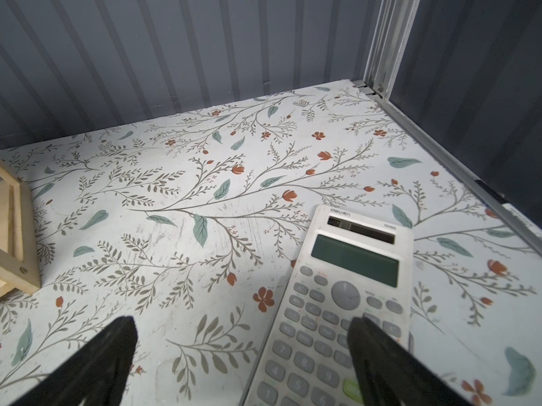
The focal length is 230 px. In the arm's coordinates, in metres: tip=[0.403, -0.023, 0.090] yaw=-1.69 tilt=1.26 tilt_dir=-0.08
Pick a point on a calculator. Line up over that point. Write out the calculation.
Calculator: at (337, 309)
Spot straight below the gripper: (258, 367)
Offset right in the picture ≈ 0.057 m
Offset up in the picture ≈ 0.031 m
Picture right, in the arm's axes = (cos(yaw), sin(yaw)) = (cos(-1.69), sin(-1.69)) = (-0.119, -0.993)
Picture up, in the arm's axes = (-sin(yaw), cos(yaw)) = (0.993, -0.119)
Move = offset right × picture right + offset up × picture up = 0.057 × (-0.119, -0.993) + 0.031 × (0.993, -0.119) = (0.024, -0.060) m
New position = tip + move = (0.403, -0.023) + (0.024, -0.060) = (0.427, -0.083) m
Distance to move = √(0.024² + (-0.060)²) = 0.065 m
Lined up before moving (within 0.02 m)? 0.065 ≥ 0.02, so no
